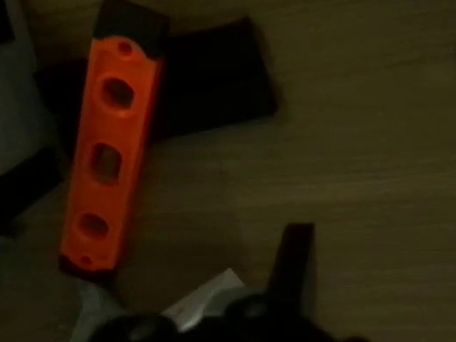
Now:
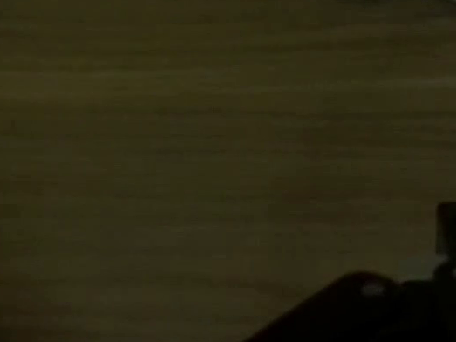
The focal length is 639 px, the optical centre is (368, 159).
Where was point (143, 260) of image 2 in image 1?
[389, 286]
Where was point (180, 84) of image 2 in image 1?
[410, 184]
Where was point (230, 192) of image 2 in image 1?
[442, 244]
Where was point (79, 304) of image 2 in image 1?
[350, 314]
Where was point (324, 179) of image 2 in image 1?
out of view
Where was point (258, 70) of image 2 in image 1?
out of view
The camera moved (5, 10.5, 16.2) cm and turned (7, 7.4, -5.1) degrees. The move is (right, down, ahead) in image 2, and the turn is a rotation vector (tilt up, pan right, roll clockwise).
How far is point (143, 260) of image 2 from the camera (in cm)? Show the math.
Match in image 1: (389, 286)
Lens distortion: small
With the camera's turn undone = (389, 286) rotated by (-7, -7.4, 5.1) degrees = (290, 368)
Shift in x = 290 - 143 = 147 px
Pixels from centre = 290 - 368 = -78 px
Depth = (focal length × move right - pixels from centre × move ahead) / shift = (639 × 5 - (-78) × 16.2) / 147 = (3195 - (-1263.6)) / 147 = 4458.6 / 147 = 30.3 cm
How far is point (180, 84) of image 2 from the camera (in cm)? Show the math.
Match in image 1: (410, 184)
Lens distortion: small
With the camera's turn undone = (410, 184) rotated by (-7, -7.4, 5.1) degrees = (321, 263)
Shift in y = 263 - 84 = 179 px
Pixels from centre = 263 - 159 = 104 px
Depth = (focal length × move down - pixels from centre × move ahead) / shift = (639 × 10.5 - 104 × 16.2) / 179 = (6709.5 - 1684.8) / 179 = 5024.7 / 179 = 28.1 cm
